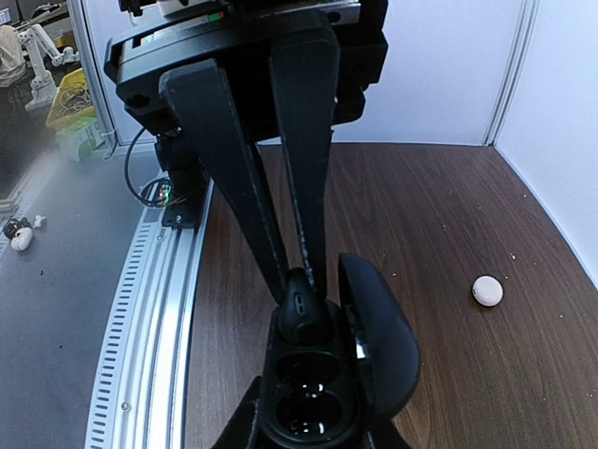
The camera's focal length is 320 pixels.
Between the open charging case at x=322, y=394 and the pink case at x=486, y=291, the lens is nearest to the open charging case.
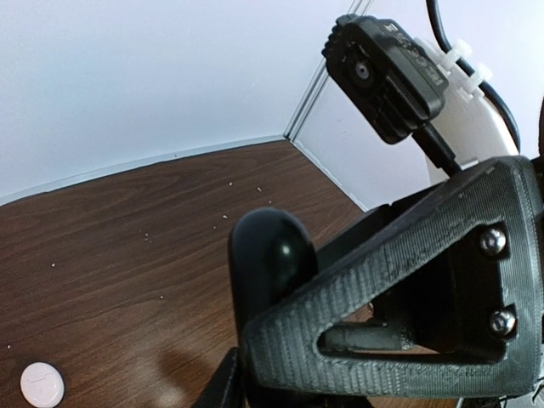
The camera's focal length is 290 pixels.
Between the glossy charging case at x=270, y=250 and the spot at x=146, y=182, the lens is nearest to the glossy charging case at x=270, y=250.
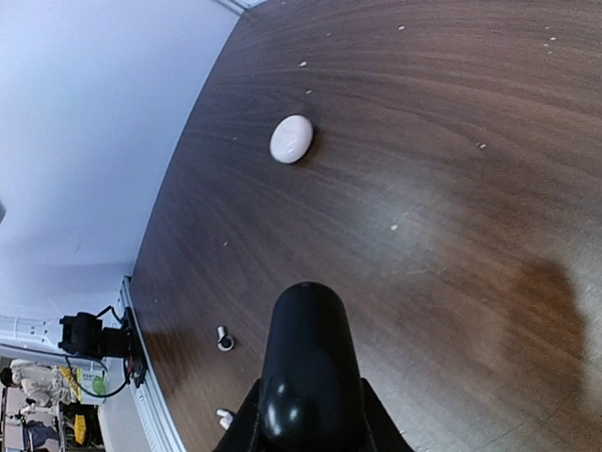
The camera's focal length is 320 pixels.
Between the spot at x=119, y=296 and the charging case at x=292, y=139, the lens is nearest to the charging case at x=292, y=139.
